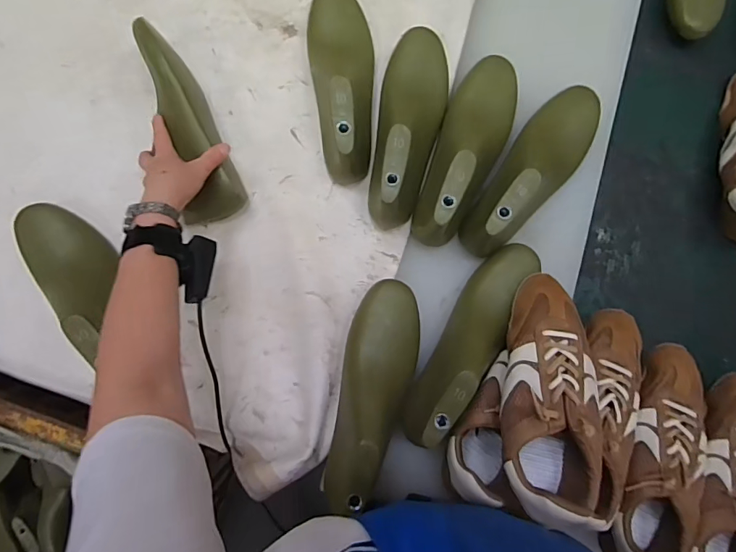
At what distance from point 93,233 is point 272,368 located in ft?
0.932

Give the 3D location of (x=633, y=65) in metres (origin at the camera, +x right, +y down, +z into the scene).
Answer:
(0.383, -0.305, 0.635)

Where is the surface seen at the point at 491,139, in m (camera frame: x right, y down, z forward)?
(0.161, -0.180, 0.575)

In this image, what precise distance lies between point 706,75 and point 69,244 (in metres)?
0.938

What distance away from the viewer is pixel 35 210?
53.7 cm

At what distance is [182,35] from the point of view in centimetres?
60.5

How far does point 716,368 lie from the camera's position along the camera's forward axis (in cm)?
64.5

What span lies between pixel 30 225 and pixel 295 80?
15.22 inches

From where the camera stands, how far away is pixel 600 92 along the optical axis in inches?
24.84

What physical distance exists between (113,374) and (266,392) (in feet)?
0.738

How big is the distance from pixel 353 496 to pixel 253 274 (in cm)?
28.5

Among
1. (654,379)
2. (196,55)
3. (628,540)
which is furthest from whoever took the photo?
(196,55)

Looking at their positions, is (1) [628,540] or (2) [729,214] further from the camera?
(2) [729,214]

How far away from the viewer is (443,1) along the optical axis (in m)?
0.616

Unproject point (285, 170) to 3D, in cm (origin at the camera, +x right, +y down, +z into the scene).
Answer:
(-11.2, -14.3, 58.6)

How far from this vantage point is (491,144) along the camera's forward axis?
0.576m

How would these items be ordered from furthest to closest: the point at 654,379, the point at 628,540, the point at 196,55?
the point at 196,55 → the point at 654,379 → the point at 628,540

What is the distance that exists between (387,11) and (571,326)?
19.26 inches

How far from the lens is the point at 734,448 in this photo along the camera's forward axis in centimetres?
52.5

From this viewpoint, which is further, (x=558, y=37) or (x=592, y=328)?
(x=558, y=37)

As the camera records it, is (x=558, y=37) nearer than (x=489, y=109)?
No

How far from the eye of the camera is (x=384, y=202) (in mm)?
499

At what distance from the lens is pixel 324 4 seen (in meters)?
0.559
